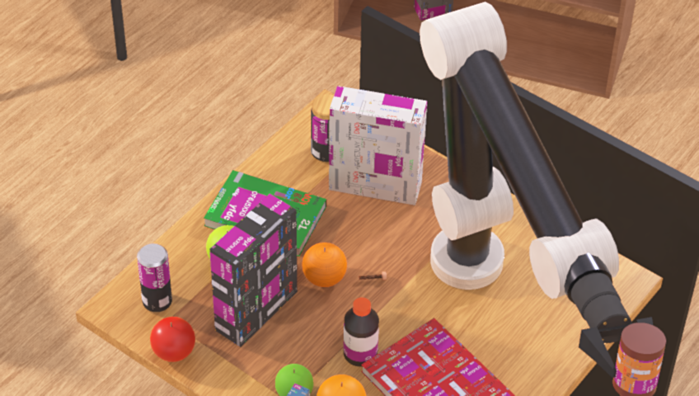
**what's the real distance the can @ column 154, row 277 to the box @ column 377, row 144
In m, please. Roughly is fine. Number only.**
0.5

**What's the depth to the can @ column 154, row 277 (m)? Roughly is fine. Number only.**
3.1

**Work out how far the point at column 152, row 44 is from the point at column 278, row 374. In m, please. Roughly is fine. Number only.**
2.0

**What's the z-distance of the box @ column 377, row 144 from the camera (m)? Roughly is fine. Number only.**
3.2

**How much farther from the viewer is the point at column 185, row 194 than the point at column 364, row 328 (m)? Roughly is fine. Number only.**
1.4

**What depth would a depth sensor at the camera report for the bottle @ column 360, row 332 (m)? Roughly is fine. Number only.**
3.0

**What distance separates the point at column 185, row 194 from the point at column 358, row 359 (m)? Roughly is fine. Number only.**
1.5

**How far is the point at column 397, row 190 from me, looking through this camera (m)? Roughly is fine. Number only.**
3.3

